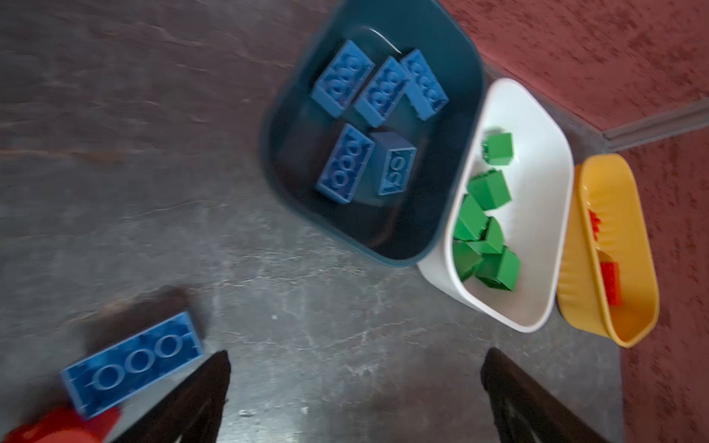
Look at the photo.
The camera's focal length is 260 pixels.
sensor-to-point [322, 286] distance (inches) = 9.6
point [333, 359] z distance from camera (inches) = 9.5
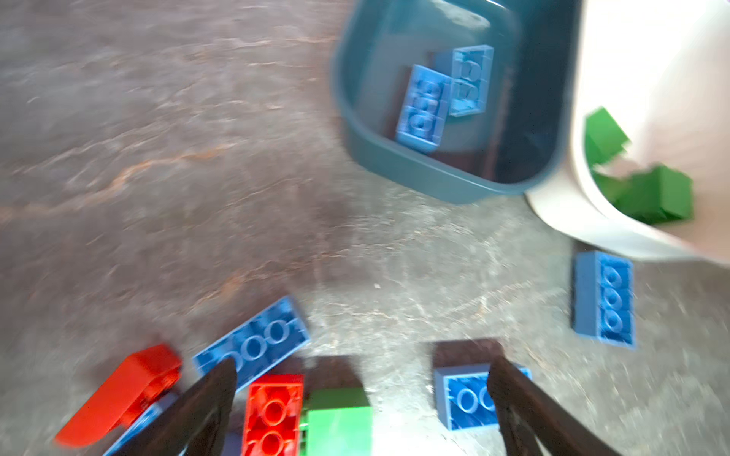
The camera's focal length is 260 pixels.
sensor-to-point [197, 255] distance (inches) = 7.5
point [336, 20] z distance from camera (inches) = 9.8
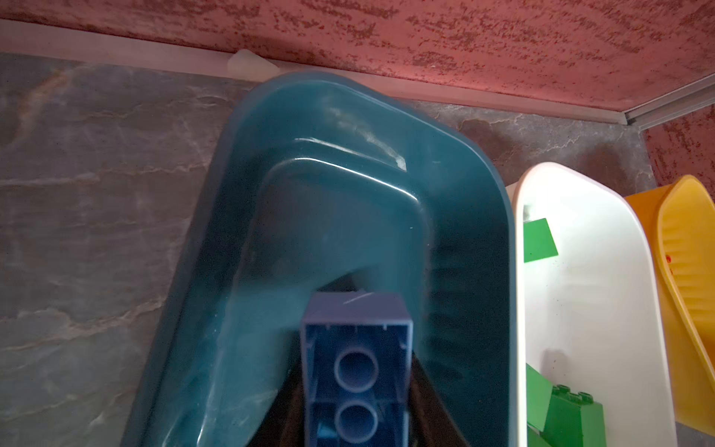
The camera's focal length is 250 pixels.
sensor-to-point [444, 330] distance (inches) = 6.9
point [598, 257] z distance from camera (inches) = 9.3
